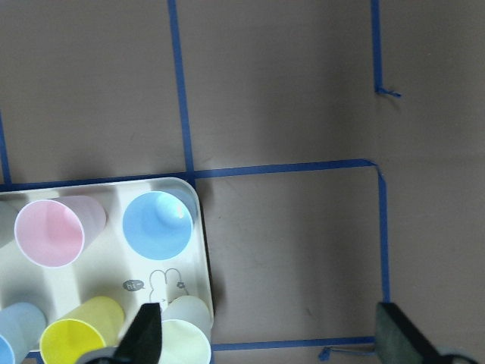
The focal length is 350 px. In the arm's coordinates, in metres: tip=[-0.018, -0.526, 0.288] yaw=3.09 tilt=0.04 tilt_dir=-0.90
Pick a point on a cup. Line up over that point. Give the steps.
Cup: pixel (56, 227)
Where the gripper would land: (262, 209)
Error right in the picture ≈ -0.253 m
Error up in the picture ≈ -0.015 m
Picture right, in the arm's axes = (cos(yaw), sin(yaw)) = (cos(3.09), sin(3.09)) = (-0.999, 0.052)
Picture up, in the arm's axes = (-sin(yaw), cos(yaw)) = (-0.052, -0.999)
Move = error right · picture right + error up · picture up = -0.253 · (-0.999, 0.052) + (-0.015) · (-0.052, -0.999) = (0.254, 0.002) m
New position = tip + move = (-0.018, -0.526) + (0.254, 0.002) = (0.236, -0.524) m
Distance to move = √(0.254² + 0.002²) = 0.254 m
Lined up to begin with (within 0.02 m)? 0.254 ≥ 0.02, so no
